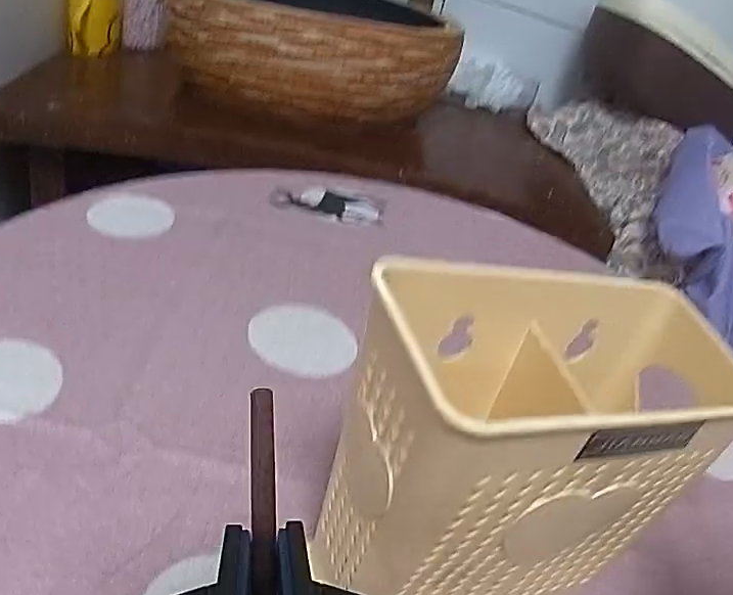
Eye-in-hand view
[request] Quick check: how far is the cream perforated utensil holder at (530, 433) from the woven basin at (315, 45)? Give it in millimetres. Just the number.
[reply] 566
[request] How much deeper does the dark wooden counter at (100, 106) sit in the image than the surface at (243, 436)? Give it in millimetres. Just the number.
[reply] 344
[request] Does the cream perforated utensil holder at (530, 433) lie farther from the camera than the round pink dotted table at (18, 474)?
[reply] No
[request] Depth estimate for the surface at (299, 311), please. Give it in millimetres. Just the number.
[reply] 422
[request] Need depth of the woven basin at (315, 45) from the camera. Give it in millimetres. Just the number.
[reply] 623
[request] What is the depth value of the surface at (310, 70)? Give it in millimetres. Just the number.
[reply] 641
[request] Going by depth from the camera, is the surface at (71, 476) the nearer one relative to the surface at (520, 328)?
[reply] No
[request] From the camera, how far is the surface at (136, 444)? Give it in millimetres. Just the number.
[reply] 296
